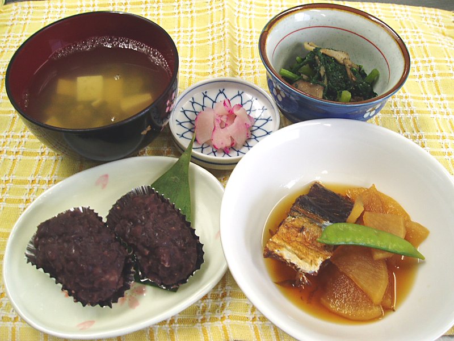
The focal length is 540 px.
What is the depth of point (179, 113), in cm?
46.5
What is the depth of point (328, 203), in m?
0.39
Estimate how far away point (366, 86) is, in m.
0.43
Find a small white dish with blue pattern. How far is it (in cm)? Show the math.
Pixel: (209, 100)
Edge pixels: (171, 132), (274, 103)
Span in pixels = √((274 − 171)² + (132 − 103)²) = 107 px
Actual span ≈ 9.3 cm
Distance from the camera = focal length × actual span / span in pixels = 540 × 9.3 / 107 = 46.9 cm
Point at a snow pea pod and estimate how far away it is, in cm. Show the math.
Pixel: (367, 238)
Edge pixels: (324, 231), (424, 257)
Span in pixels = √((424 − 324)² + (257 − 231)²) = 103 px
Actual span ≈ 6.8 cm
Distance from the camera = focal length × actual span / span in pixels = 540 × 6.8 / 103 = 35.7 cm
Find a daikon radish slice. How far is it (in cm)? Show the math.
Pixel: (348, 298)
Edge pixels: (327, 282), (378, 317)
Span in pixels = √((378 − 327)² + (317 − 282)²) = 62 px
Actual span ≈ 4.1 cm
Distance from the camera = focal length × actual span / span in pixels = 540 × 4.1 / 62 = 35.7 cm
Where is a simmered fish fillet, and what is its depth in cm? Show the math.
Pixel: (307, 229)
Edge pixels: (286, 262), (333, 192)
Span in pixels = √((333 − 286)² + (262 − 192)²) = 84 px
Actual span ≈ 5.8 cm
Distance from the camera = focal length × actual span / span in pixels = 540 × 5.8 / 84 = 37.3 cm
